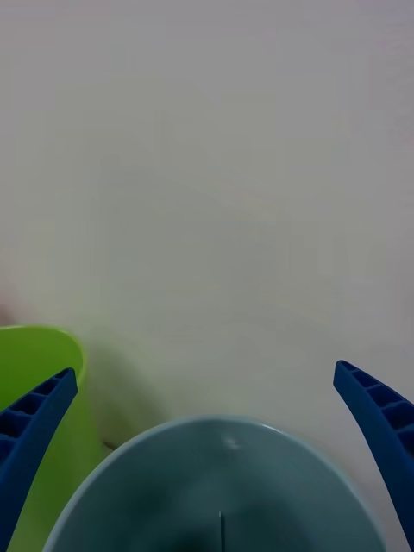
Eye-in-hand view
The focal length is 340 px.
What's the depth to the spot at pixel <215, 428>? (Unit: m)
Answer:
Approx. 0.230 m.
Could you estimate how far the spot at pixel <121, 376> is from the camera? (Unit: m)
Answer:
Approx. 0.375 m.
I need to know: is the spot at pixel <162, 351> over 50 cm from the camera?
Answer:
No.
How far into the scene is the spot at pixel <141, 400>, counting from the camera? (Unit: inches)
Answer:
Approx. 14.6 in.
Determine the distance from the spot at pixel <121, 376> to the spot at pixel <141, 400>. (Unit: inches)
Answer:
Approx. 1.4 in.
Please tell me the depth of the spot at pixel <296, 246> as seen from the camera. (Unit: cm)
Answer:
Approx. 22.1 cm.
